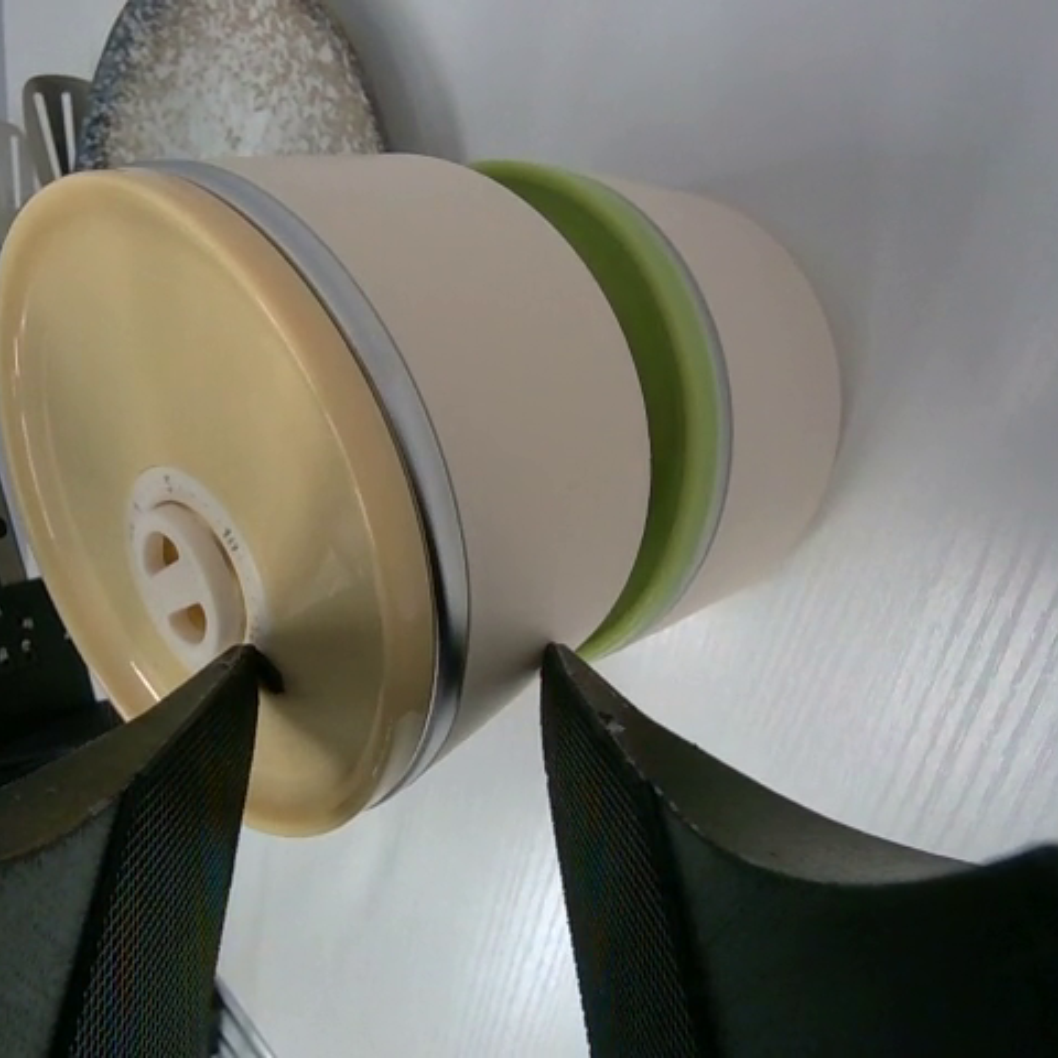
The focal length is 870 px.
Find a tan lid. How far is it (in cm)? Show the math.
Position in the image: (203, 452)
Edge pixels: (89, 172), (339, 822)
Apparent span = sqrt((339 - 89)^2 + (822 - 172)^2) = 696 px
Real span ≈ 10.6 cm
Distance from the camera = focal length * real span / apparent span = 870 * 10.6 / 696 = 13.2 cm
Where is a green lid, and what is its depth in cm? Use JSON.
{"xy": [640, 270], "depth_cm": 15.8}
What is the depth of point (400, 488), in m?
0.111
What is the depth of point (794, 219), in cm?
20.6
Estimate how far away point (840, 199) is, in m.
0.197
